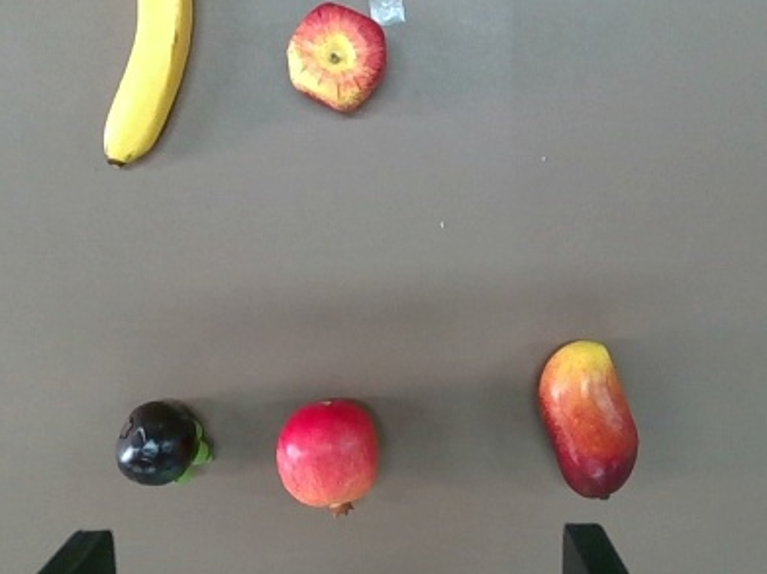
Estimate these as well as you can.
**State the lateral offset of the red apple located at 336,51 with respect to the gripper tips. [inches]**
1.1 in left, more or less.

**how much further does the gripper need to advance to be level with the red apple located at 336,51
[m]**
0.367 m forward.

